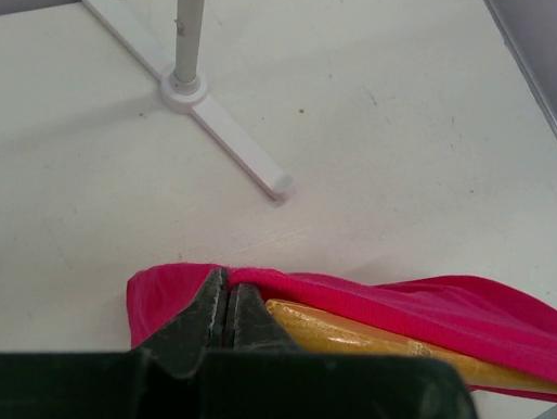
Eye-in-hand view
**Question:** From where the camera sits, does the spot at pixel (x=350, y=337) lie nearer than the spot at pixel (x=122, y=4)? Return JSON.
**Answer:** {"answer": true}

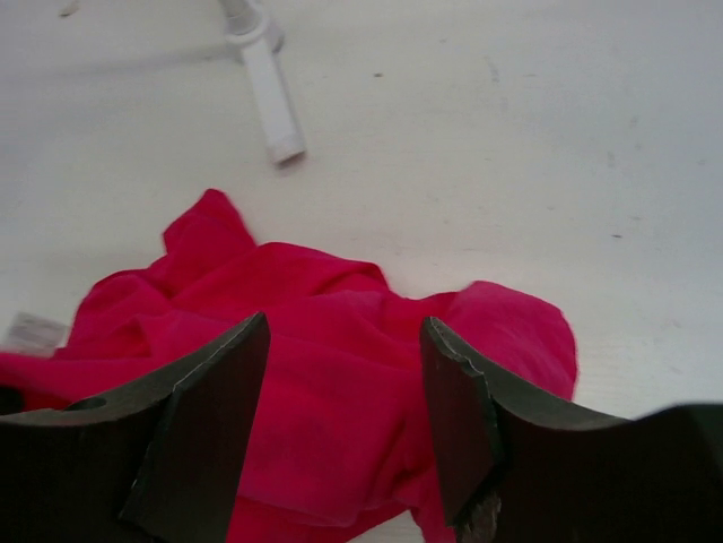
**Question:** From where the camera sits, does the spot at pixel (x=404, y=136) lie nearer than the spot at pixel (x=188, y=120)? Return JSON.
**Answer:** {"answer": true}

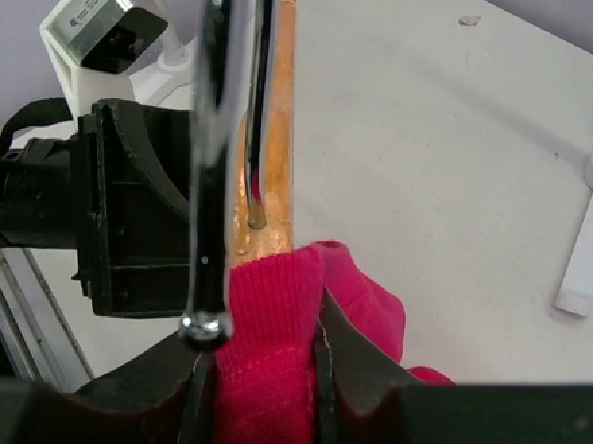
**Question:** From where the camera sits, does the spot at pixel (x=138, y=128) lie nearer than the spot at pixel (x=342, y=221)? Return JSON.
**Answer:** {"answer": true}

